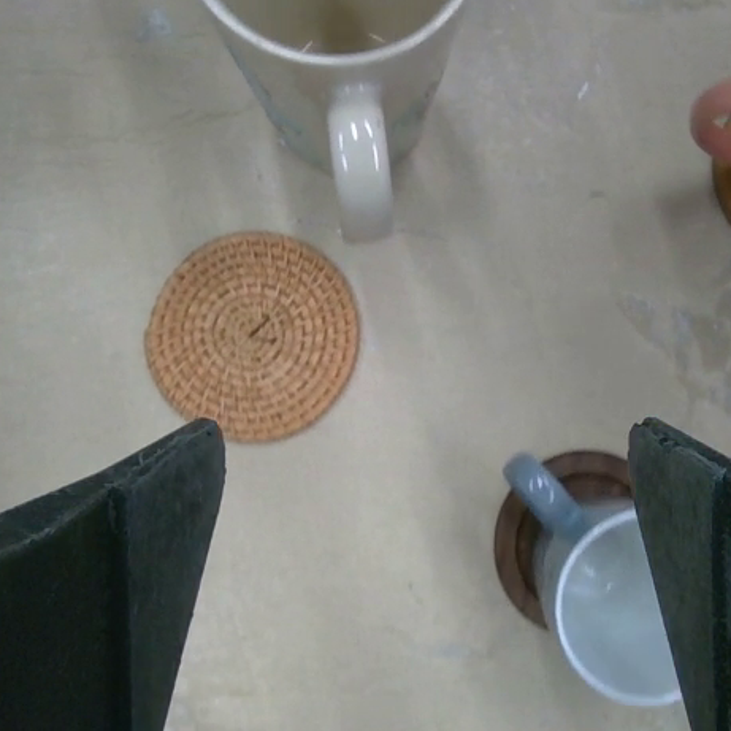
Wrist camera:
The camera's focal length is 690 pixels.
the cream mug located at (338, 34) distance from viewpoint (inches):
13
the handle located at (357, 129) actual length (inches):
2
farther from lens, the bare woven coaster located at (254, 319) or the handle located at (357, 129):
bare woven coaster
